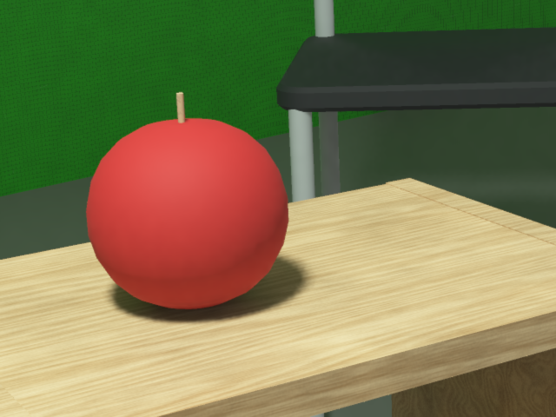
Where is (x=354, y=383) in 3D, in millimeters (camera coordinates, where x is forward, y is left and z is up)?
(434, -24, -55)

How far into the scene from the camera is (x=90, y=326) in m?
0.477

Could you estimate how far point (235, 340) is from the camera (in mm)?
457

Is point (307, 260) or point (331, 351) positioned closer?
point (331, 351)

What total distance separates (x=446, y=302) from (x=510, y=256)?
57mm

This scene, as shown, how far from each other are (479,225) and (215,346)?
16.1cm

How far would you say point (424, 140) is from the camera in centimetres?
333.4

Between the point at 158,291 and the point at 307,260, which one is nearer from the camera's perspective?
the point at 158,291

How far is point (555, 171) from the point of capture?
117.79 inches

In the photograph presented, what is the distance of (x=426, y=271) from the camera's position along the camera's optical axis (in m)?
0.516

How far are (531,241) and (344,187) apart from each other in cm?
240.4

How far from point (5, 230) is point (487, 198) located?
977 mm

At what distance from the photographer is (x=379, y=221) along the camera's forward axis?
22.94 inches

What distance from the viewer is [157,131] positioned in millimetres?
472

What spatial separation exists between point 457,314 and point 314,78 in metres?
1.222

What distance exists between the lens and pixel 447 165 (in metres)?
3.087

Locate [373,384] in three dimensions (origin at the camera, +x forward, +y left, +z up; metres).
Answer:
(0.438, -0.031, -0.056)

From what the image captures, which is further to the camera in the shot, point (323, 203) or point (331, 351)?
point (323, 203)

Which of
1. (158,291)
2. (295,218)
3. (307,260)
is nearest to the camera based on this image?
(158,291)

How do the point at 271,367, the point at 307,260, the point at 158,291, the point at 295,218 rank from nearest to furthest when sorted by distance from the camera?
the point at 271,367 < the point at 158,291 < the point at 307,260 < the point at 295,218

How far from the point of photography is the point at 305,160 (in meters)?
1.652

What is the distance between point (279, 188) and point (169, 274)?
0.049 m

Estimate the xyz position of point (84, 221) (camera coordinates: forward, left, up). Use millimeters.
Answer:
(2791, 392, -26)
